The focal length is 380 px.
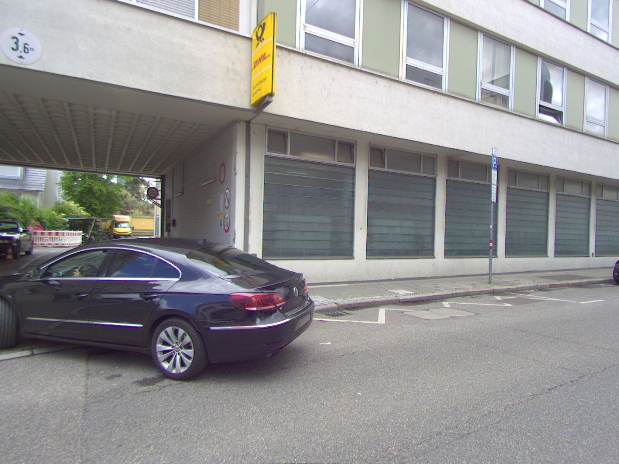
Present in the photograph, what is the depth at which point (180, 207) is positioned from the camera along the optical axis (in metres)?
15.6

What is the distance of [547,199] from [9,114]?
1922 cm

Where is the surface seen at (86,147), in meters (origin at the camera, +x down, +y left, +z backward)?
(-3.00, 8.26, -14.14)

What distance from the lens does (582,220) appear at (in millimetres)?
17885

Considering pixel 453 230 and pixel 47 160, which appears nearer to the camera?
pixel 453 230

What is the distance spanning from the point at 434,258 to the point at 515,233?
16.1 ft

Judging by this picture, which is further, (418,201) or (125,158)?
(125,158)

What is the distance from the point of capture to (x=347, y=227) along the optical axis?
11454 millimetres

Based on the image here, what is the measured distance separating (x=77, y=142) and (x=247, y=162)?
24.4 feet

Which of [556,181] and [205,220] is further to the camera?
[556,181]

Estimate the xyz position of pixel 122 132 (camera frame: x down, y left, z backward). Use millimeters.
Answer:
(-2936, 5756, -11764)

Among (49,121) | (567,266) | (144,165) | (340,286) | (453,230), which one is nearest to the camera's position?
(340,286)

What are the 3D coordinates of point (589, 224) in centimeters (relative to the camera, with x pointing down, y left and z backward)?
(-32, -1329, -1810)

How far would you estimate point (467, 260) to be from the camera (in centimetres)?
1394

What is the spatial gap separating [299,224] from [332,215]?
40.1 inches

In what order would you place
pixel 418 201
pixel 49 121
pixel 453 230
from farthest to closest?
1. pixel 453 230
2. pixel 418 201
3. pixel 49 121

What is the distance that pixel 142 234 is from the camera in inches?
2083

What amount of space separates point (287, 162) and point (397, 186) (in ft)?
12.9

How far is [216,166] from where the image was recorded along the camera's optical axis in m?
11.0

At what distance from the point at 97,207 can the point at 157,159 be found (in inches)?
1185

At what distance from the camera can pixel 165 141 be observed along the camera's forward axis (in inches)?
503

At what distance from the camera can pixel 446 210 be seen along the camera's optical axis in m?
13.4

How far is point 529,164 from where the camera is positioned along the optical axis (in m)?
15.1
